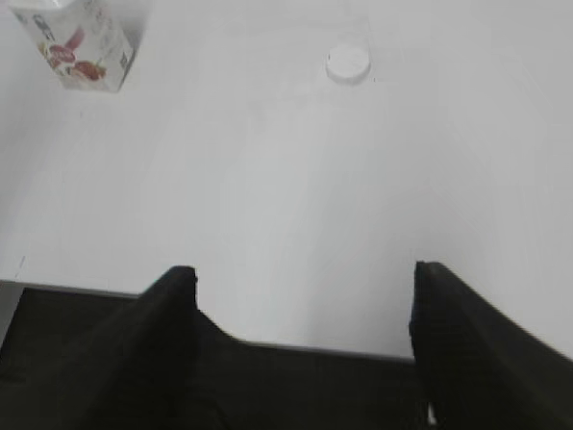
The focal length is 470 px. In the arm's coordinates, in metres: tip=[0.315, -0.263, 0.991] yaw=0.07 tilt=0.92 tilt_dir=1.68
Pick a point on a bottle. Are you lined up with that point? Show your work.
Bottle: pixel (78, 39)
Spot straight below the gripper: (317, 392)
Gap right in the picture ~ -0.184 m
Gap up in the picture ~ 0.260 m
Picture right, in the arm's axes = (cos(yaw), sin(yaw)) = (cos(0.07), sin(0.07)) = (0.998, 0.070)
Picture up, in the arm's axes = (-sin(yaw), cos(yaw)) = (-0.070, 0.998)
Move = gap right * picture right + gap up * picture up = -0.184 * (0.998, 0.070) + 0.260 * (-0.070, 0.998) = (-0.202, 0.247) m
Target = tip + move = (0.315, -0.263) + (-0.202, 0.247) = (0.113, -0.016) m
Length of the move = sqrt((-0.202)**2 + 0.247**2) = 0.319 m
Lined up (within 0.02 m)? 0.319 >= 0.02, so no
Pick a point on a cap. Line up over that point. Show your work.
Cap: pixel (346, 63)
Spot straight below the gripper: (317, 392)
Gap right in the picture ~ 0.032 m
Gap up in the picture ~ 0.274 m
Picture right, in the arm's axes = (cos(yaw), sin(yaw)) = (cos(0.07), sin(0.07)) = (0.998, 0.070)
Picture up, in the arm's axes = (-sin(yaw), cos(yaw)) = (-0.070, 0.998)
Move = gap right * picture right + gap up * picture up = 0.032 * (0.998, 0.070) + 0.274 * (-0.070, 0.998) = (0.013, 0.276) m
Target = tip + move = (0.315, -0.263) + (0.013, 0.276) = (0.328, 0.013) m
Length of the move = sqrt(0.013**2 + 0.276**2) = 0.276 m
Already lined up (within 0.02 m)? 0.276 >= 0.02, so no
